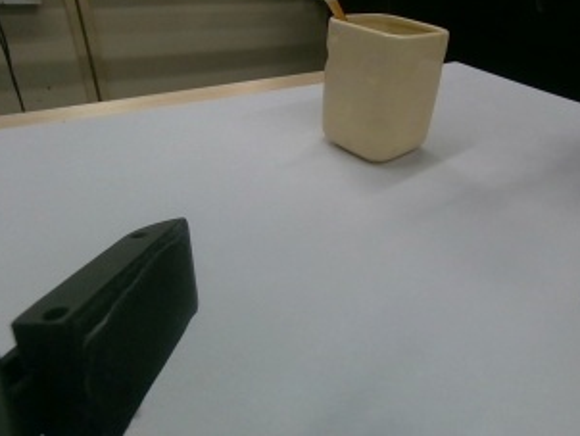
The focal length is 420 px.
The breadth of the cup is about 10.0 centimeters.
